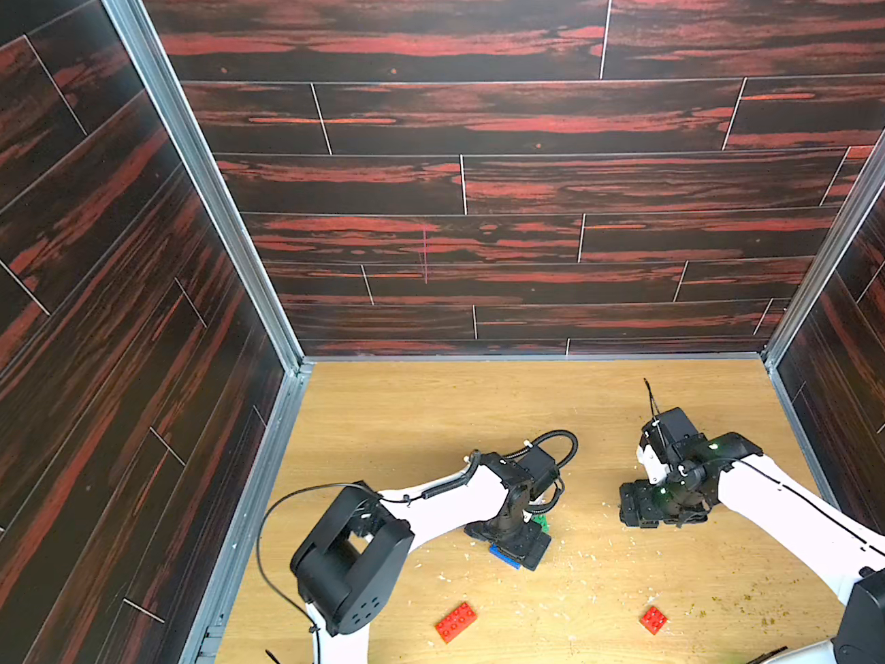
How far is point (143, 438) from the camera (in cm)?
76.2
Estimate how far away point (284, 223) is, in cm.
98.1
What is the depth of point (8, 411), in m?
0.556
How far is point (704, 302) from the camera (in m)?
1.131
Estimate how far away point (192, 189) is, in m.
0.886
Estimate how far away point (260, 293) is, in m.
1.075
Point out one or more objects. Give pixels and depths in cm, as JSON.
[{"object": "red lego brick", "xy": [459, 620], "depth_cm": 82.9}, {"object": "red small lego brick", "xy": [654, 620], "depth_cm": 82.6}]
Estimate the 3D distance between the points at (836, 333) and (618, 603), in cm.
70.1
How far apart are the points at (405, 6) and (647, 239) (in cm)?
55.9
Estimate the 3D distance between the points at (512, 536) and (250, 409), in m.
0.675
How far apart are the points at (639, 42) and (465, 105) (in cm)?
27.5
